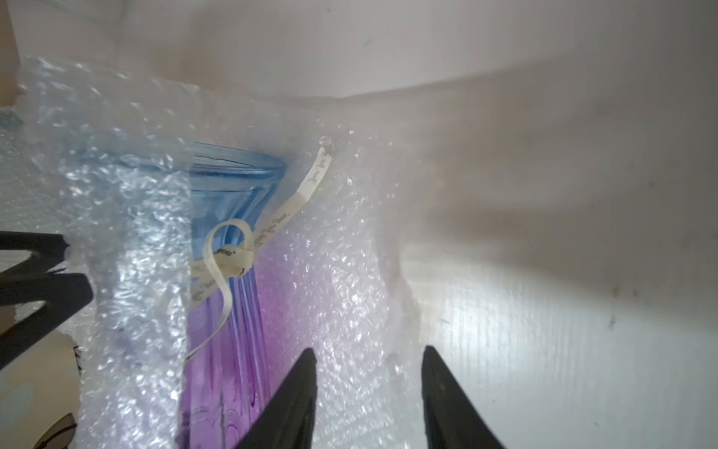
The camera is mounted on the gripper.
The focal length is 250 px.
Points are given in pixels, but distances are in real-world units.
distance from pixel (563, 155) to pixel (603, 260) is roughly 44 millimeters
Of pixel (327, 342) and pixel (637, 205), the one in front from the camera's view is pixel (637, 205).
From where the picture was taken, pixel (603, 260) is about 103 millimeters away.
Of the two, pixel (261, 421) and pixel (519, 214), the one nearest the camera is pixel (261, 421).
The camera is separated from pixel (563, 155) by 103 millimeters.
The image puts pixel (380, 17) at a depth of 127 millimeters.
